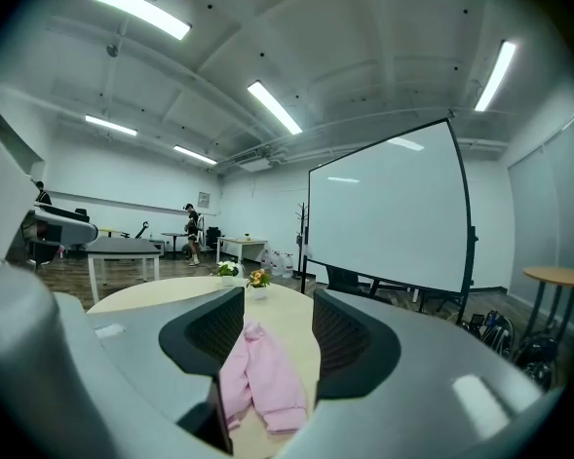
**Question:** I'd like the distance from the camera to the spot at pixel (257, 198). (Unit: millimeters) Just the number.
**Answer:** 4323

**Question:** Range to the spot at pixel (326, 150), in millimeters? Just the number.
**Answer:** 2661

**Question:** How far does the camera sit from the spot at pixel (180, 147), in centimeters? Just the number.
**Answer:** 261.5

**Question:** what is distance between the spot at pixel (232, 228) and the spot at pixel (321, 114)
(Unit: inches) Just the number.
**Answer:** 165.9

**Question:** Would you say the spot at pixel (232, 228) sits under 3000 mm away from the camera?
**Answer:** No

